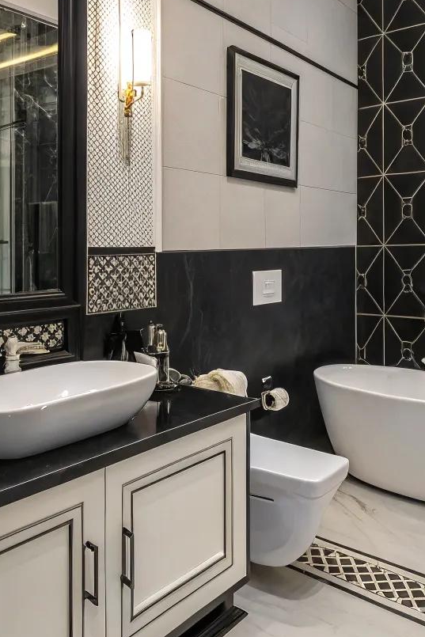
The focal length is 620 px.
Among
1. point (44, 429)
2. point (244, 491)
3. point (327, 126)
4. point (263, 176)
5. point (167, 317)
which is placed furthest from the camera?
point (327, 126)

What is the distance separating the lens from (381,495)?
320 cm

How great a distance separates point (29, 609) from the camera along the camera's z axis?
133cm

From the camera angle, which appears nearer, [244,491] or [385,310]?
[244,491]

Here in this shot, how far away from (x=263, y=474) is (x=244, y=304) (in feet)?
2.68

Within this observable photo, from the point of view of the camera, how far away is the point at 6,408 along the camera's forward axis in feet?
4.56

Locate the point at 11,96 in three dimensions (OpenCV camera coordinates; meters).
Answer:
(-0.58, -0.64, 1.69)

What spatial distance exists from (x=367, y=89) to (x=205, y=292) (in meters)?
1.99

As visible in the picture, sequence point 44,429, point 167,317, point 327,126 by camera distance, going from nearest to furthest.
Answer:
point 44,429 < point 167,317 < point 327,126

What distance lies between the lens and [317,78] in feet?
10.7

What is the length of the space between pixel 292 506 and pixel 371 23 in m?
2.88

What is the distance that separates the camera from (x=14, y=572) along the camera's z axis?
129cm

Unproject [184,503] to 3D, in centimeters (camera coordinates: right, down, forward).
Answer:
(-8, 46, 170)

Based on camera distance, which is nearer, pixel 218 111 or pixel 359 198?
pixel 218 111

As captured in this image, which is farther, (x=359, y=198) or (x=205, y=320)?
(x=359, y=198)

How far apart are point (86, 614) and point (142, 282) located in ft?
3.51

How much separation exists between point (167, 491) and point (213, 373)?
30.0 inches

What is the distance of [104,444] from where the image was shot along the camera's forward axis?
58.7 inches

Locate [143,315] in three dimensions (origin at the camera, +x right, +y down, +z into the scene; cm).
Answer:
(-25, -2, 223)

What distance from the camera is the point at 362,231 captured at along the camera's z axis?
382 cm

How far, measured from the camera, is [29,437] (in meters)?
1.34

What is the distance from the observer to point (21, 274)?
178 cm

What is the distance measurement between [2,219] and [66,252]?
0.79ft
